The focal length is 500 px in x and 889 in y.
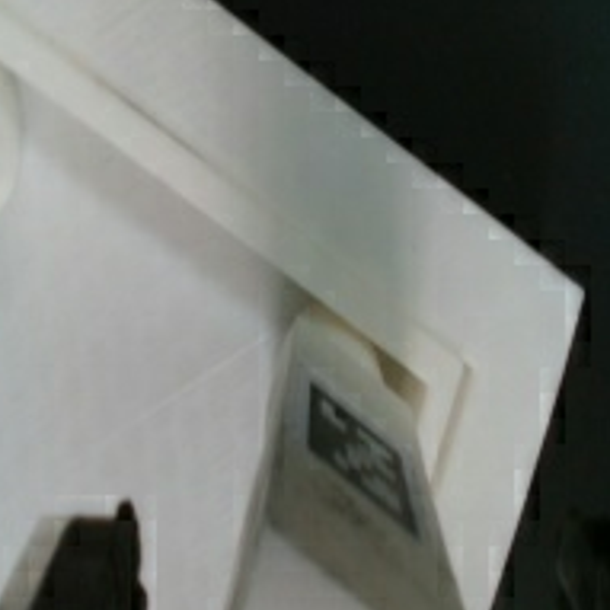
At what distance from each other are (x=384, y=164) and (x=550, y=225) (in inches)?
2.31

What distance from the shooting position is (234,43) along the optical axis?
0.115m

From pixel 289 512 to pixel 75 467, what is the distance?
11.3 cm

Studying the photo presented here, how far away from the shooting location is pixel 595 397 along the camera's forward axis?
0.149 m

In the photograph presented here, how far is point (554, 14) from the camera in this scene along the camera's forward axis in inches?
5.43

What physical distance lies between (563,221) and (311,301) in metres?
0.074

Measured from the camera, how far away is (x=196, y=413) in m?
0.152

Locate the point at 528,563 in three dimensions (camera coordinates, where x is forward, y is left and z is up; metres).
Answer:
(0.157, -0.069, -0.045)

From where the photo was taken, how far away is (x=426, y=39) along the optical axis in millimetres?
140

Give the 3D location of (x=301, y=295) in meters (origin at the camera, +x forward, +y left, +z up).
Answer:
(0.147, 0.001, 0.002)

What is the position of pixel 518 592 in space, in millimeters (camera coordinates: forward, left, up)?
(158, -67, -50)

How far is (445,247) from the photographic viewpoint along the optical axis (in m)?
0.119

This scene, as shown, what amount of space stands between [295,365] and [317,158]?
0.031m

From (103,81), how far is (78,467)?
7.2 cm

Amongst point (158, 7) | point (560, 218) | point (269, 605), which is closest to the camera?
point (269, 605)

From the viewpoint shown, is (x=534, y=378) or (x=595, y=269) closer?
(x=534, y=378)

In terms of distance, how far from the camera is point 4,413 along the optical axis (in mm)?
155

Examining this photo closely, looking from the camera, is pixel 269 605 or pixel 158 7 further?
pixel 158 7

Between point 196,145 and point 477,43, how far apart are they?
7.9 centimetres

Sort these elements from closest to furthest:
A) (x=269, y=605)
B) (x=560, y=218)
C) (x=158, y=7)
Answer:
(x=269, y=605) → (x=158, y=7) → (x=560, y=218)

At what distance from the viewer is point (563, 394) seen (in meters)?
0.150

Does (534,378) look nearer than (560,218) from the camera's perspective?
Yes

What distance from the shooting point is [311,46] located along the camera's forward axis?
141mm
